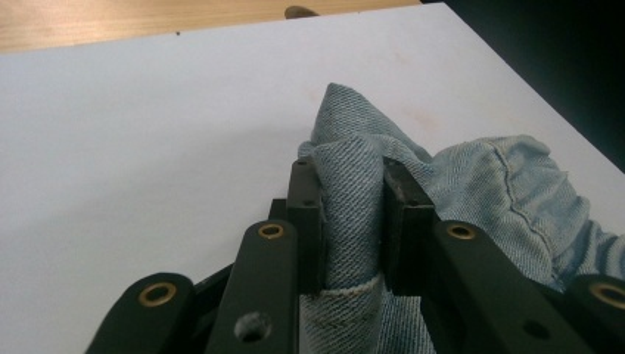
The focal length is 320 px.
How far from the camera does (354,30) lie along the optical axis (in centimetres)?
30.8

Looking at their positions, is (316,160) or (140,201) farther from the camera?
(140,201)

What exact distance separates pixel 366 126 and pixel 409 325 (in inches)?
2.67

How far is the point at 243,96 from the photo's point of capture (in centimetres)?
20.8

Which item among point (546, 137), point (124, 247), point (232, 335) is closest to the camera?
point (232, 335)

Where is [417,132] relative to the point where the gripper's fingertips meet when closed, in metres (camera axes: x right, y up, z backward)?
(0.078, 0.043, -0.152)

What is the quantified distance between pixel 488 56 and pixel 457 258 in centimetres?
43.5

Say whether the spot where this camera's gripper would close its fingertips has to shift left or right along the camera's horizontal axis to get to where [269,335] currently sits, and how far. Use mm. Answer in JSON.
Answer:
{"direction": "left", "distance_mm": 17}

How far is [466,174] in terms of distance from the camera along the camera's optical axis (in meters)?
0.173

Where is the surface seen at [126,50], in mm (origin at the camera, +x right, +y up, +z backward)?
(-111, 75, -189)

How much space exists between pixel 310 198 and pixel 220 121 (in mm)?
127

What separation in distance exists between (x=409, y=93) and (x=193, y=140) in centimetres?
19.9

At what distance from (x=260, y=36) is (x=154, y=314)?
9.23 inches

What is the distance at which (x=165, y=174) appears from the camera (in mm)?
160

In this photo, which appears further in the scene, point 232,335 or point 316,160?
point 316,160

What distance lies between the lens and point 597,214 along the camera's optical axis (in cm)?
30.9

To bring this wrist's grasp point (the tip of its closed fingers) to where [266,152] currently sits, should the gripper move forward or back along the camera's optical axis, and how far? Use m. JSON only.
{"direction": "forward", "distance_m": 0.079}

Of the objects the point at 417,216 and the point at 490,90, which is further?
the point at 490,90

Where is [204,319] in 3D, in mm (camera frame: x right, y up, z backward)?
(-21, -28, -61)

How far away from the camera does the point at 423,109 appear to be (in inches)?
11.21

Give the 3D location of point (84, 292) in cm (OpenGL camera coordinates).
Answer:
(-8.8, -4.5, -12.3)

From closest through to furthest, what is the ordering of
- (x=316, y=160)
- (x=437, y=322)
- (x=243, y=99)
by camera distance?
1. (x=437, y=322)
2. (x=316, y=160)
3. (x=243, y=99)

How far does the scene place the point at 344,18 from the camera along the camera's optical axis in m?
0.313

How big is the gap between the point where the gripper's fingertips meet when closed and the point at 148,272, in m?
0.090

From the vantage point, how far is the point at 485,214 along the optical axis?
0.170m

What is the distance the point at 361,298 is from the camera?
0.271ft
